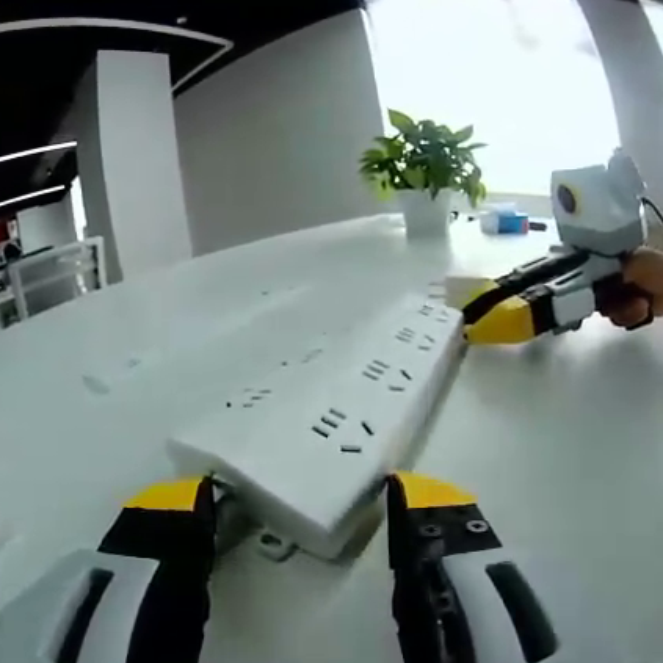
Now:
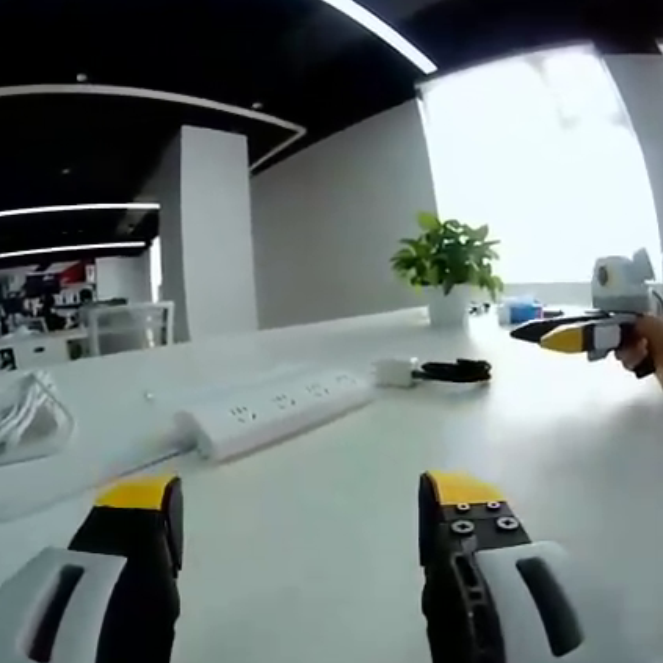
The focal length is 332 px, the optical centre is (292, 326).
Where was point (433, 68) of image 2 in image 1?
out of view
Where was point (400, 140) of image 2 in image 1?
[341, 52]
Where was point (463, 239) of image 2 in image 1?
[443, 140]
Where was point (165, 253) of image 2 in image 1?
[87, 192]
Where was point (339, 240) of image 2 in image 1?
[273, 153]
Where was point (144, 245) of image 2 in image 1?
[65, 188]
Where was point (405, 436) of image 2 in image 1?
[565, 403]
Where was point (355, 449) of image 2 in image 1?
[531, 445]
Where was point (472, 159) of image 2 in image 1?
[421, 68]
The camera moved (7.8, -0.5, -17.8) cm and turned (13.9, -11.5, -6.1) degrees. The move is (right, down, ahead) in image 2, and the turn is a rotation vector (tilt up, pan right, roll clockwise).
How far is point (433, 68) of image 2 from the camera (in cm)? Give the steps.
In image 1: out of view, so can't triangulate
Estimated depth ≈ 174.5 cm
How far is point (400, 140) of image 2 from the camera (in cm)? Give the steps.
In image 1: (341, 52)
Lens distortion: too large to triangulate
Estimated depth ≈ 236.6 cm
